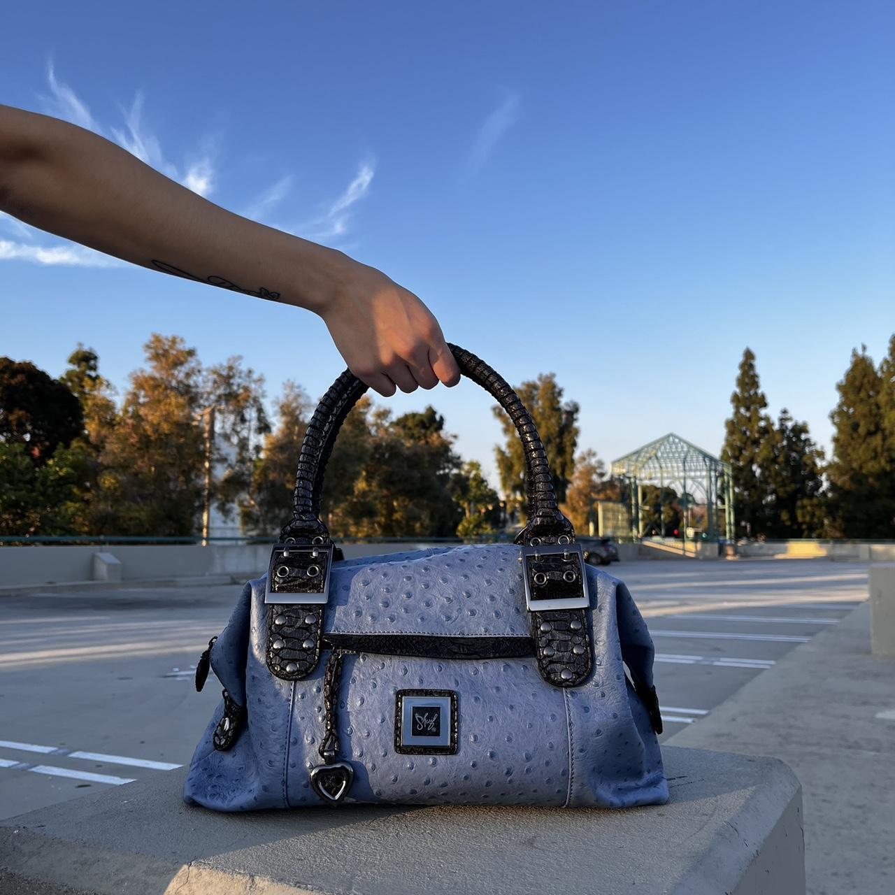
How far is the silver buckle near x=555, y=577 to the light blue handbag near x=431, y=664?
12 centimeters

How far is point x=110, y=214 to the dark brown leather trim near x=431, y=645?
41 centimeters

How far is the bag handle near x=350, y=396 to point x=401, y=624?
21 centimeters

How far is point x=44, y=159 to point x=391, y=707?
48 centimeters

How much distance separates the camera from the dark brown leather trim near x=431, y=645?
100 centimeters

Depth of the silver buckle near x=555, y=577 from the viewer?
101 centimeters

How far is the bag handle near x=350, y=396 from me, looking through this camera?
109 centimeters

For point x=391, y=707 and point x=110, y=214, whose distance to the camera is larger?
Point x=391, y=707

